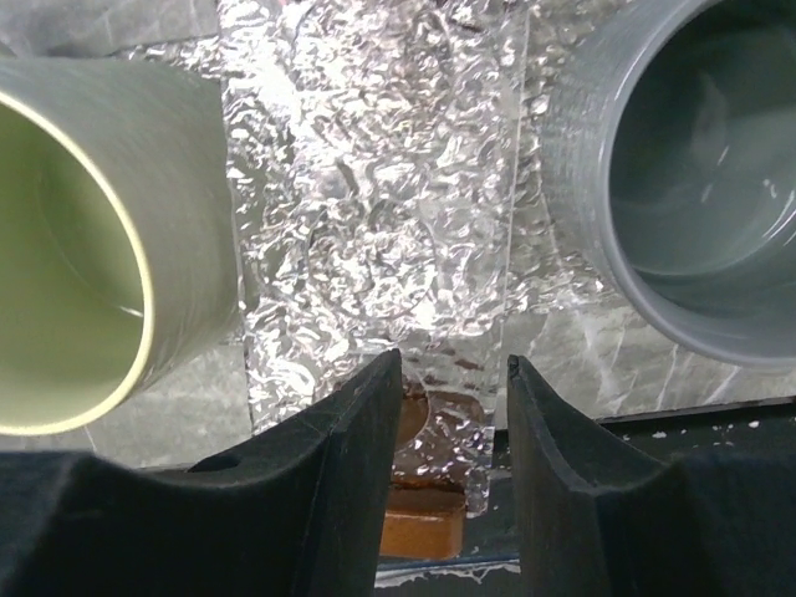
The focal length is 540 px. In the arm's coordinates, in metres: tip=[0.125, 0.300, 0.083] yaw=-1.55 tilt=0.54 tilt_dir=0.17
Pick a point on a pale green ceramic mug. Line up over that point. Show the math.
Pale green ceramic mug: pixel (87, 270)
Spot straight below the gripper: (453, 356)
Gap right in the image ≈ -0.148 m
Gap up in the image ≈ 0.009 m
Image right, in the arm's axes = (cos(yaw), sin(yaw)) = (cos(-1.55), sin(-1.55)) = (0.021, -1.000)
Image up, in the arm's axes = (-sin(yaw), cos(yaw)) = (1.000, 0.021)
Move = gap right · image right + gap up · image up = -0.148 · (0.021, -1.000) + 0.009 · (1.000, 0.021) = (0.006, 0.148) m
New position = tip + move = (0.125, 0.300) + (0.006, 0.148) = (0.131, 0.448) m
Length of the move = √(0.006² + 0.148²) = 0.148 m
Lined up before moving (within 0.02 m)? 0.148 ≥ 0.02, so no
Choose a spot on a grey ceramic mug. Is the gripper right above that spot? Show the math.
Grey ceramic mug: pixel (768, 124)
Spot straight below the gripper: (453, 356)
Gap right in the image ≈ 0.104 m
Gap up in the image ≈ 0.061 m
Image right, in the arm's axes = (cos(yaw), sin(yaw)) = (cos(-1.55), sin(-1.55)) = (0.021, -1.000)
Image up, in the arm's axes = (-sin(yaw), cos(yaw)) = (1.000, 0.021)
Move = gap right · image right + gap up · image up = 0.104 · (0.021, -1.000) + 0.061 · (1.000, 0.021) = (0.063, -0.103) m
New position = tip + move = (0.125, 0.300) + (0.063, -0.103) = (0.188, 0.197) m
Length of the move = √(0.063² + (-0.103)²) = 0.121 m
Lined up (within 0.02 m)? 0.121 ≥ 0.02, so no
